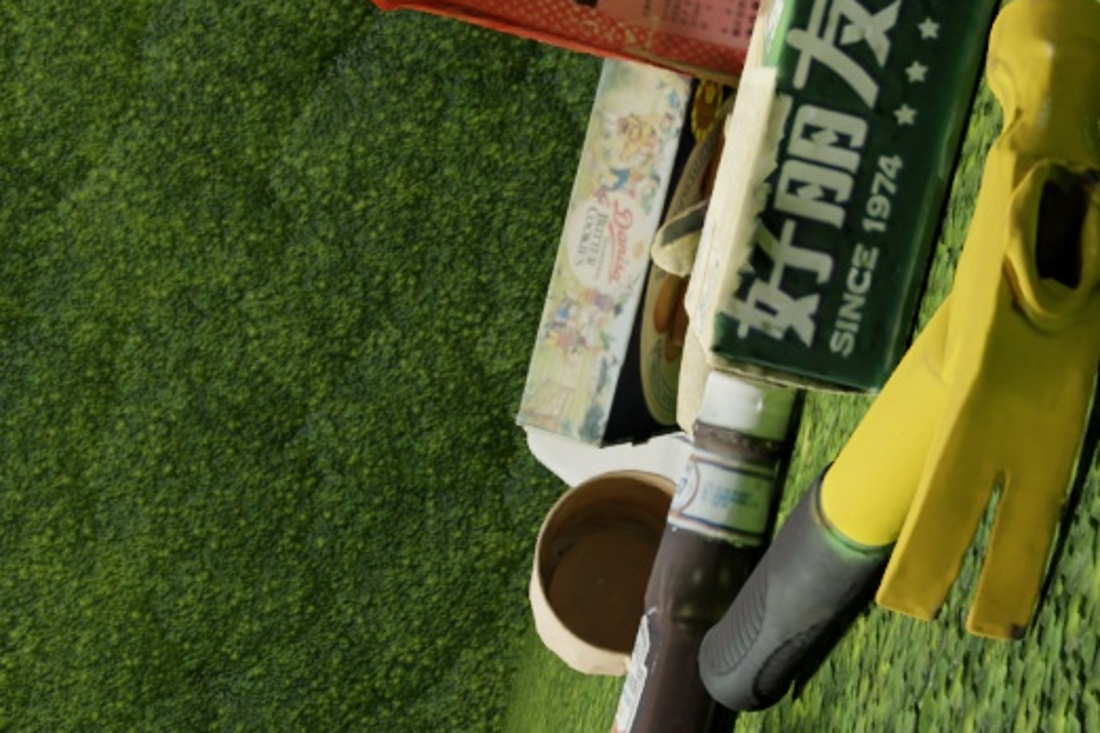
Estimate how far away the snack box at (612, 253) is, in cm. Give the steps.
Edge pixels: (676, 73), (590, 445)
Physical size ≈ 17.8 cm
Size in pixels = √((676 − 590)² + (445 − 73)²) = 382 px
Focal length ≈ 1930 px
Depth = focal length × physical size ÷ size in pixels = 1930 × 17.8 ÷ 382 = 89.9 cm
